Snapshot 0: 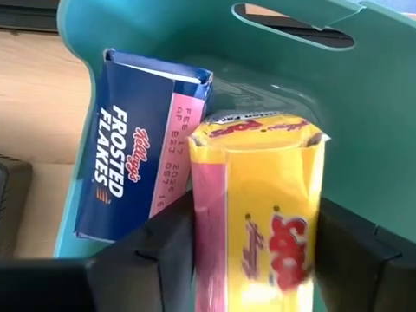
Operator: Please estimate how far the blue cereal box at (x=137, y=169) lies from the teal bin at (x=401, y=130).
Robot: 5.3 inches
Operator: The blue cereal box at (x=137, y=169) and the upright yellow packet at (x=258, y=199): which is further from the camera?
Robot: The blue cereal box
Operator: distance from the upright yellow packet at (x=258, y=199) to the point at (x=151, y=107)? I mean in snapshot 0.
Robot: 1.9 inches
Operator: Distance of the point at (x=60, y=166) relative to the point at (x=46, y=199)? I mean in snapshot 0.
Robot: 1.2 inches
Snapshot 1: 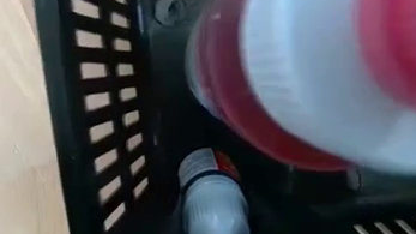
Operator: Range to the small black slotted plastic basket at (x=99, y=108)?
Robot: 3.5 inches
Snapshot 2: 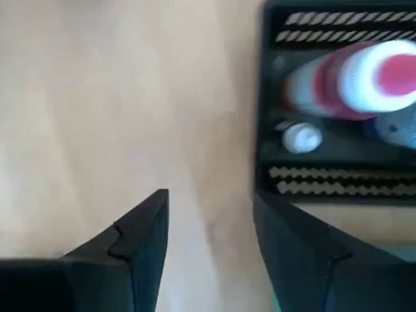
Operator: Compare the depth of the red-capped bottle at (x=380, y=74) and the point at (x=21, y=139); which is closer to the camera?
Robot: The red-capped bottle at (x=380, y=74)
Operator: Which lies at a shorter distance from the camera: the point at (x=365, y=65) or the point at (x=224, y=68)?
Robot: The point at (x=365, y=65)
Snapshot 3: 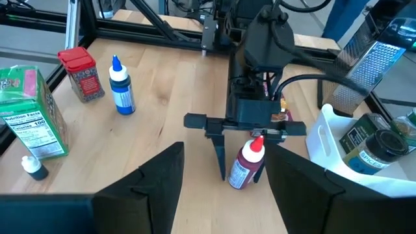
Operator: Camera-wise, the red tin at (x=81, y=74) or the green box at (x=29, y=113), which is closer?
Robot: The green box
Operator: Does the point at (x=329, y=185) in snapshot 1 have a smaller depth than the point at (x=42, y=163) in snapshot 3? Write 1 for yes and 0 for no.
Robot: 1
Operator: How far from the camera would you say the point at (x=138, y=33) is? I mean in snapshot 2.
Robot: 7.9 inches
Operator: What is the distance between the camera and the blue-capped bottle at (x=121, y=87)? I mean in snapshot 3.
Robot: 14.0 inches
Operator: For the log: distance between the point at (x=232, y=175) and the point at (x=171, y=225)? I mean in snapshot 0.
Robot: 0.8 inches
